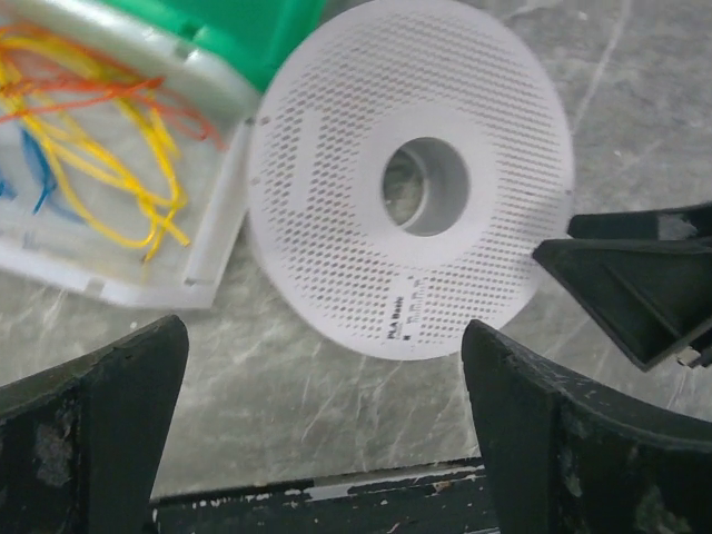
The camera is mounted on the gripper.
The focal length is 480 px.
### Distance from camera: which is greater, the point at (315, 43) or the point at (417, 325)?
The point at (417, 325).

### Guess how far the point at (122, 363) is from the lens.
About 10.5 centimetres.

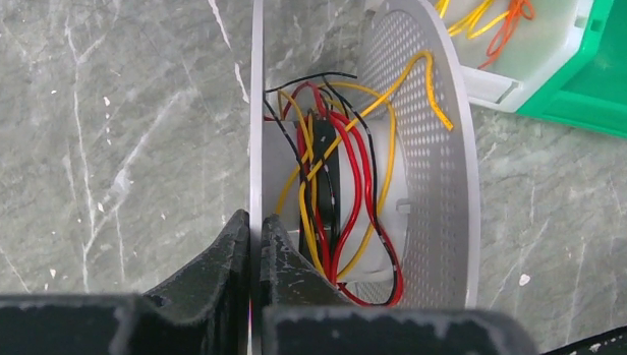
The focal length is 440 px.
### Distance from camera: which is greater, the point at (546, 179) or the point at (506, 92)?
The point at (546, 179).

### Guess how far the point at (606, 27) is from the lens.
About 35.5 centimetres.

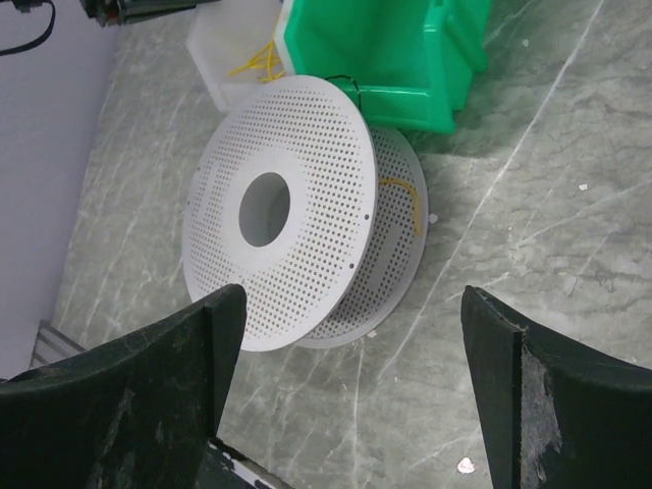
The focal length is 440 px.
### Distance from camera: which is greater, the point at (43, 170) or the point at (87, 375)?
The point at (43, 170).

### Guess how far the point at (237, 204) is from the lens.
About 34.7 centimetres.

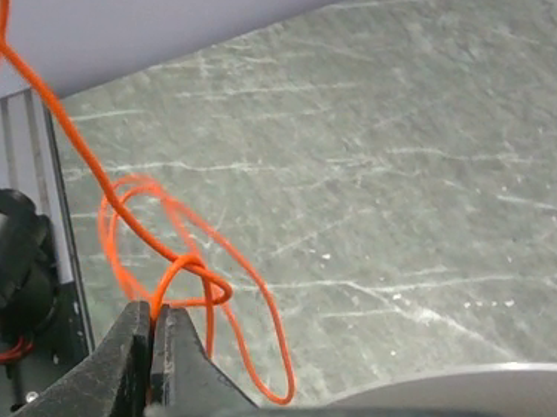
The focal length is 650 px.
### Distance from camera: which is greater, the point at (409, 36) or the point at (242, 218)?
The point at (409, 36).

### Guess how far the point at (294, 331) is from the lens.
About 52.1 centimetres.

